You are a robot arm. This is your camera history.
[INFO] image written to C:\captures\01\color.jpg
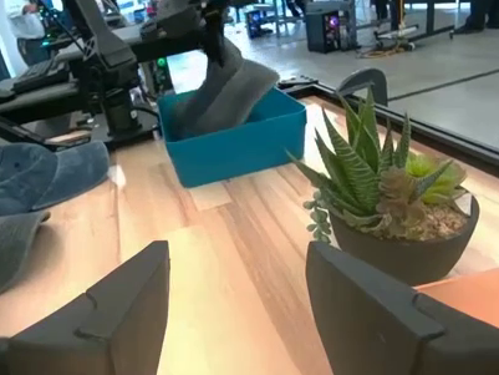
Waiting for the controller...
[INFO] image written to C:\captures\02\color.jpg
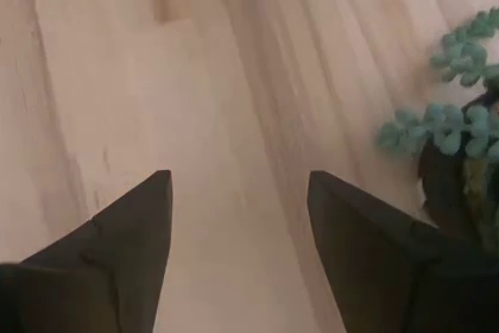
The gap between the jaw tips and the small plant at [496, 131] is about 12.9 cm.
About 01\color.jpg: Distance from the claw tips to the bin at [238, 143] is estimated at 40.5 cm.
